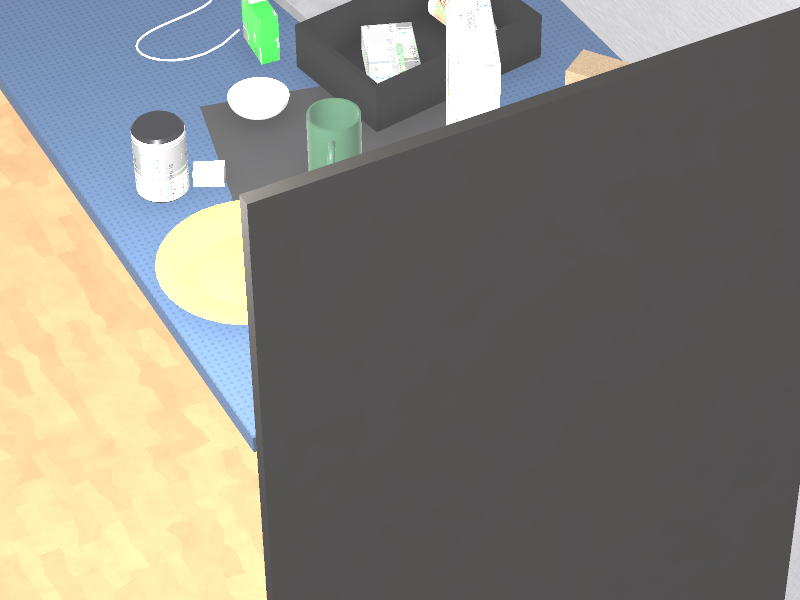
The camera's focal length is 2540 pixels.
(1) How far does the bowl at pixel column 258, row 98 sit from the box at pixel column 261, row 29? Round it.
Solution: Best guess: 0.1 m.
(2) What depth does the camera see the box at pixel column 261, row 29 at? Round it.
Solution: The box at pixel column 261, row 29 sits about 3.7 m away.
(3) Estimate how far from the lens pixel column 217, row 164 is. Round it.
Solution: Approximately 3.5 m.
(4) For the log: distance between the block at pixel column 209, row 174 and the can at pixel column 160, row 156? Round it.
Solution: My estimate is 0.1 m.
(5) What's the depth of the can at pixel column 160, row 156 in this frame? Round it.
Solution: That's 3.4 m.
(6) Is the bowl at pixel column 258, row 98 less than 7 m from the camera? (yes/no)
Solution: yes
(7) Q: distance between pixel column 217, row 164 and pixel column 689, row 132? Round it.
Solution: My estimate is 0.7 m.
